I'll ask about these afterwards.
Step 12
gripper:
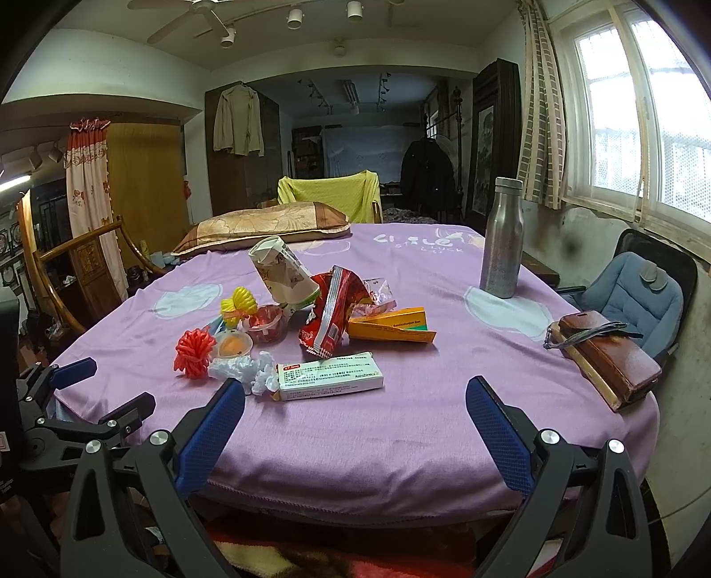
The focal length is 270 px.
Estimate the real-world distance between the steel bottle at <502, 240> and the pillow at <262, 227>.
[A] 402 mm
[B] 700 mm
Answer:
B
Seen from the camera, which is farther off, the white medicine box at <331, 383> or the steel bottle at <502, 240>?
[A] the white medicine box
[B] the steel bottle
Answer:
B
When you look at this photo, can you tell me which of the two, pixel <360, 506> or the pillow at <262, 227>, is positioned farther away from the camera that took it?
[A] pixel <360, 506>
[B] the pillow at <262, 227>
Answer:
B
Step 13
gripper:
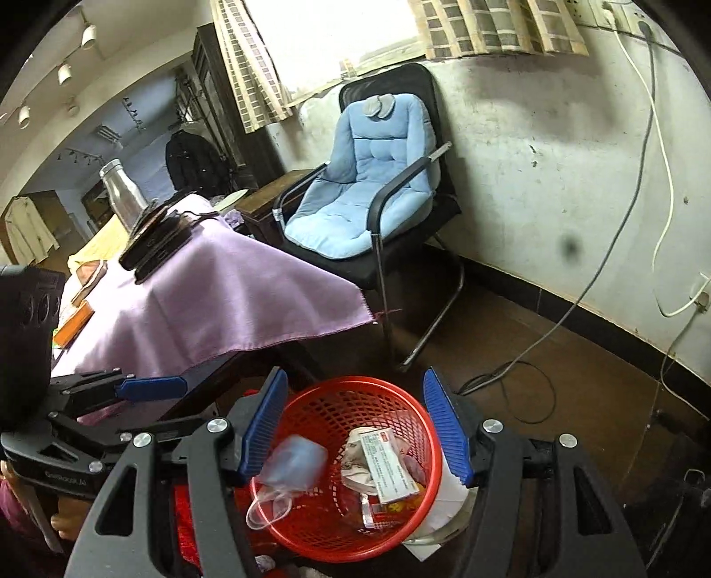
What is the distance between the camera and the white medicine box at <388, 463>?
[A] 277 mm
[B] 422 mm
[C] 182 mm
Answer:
A
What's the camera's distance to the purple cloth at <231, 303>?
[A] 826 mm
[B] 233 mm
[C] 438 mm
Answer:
B
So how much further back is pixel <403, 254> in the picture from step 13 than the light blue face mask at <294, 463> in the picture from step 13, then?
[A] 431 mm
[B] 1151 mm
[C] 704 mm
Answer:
A
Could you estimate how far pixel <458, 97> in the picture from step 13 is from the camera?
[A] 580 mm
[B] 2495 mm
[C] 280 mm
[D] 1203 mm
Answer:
A
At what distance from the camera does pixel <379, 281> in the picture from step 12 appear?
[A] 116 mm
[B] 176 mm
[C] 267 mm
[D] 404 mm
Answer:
D
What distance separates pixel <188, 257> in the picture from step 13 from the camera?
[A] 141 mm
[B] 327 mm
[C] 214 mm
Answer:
C
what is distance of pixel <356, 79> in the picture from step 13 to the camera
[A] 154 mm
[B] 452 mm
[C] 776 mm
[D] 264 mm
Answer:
C
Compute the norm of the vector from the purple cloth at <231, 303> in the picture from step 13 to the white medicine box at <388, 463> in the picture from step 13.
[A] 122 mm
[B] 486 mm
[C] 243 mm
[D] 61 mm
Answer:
C
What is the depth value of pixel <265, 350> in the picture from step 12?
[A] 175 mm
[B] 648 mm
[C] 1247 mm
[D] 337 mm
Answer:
D
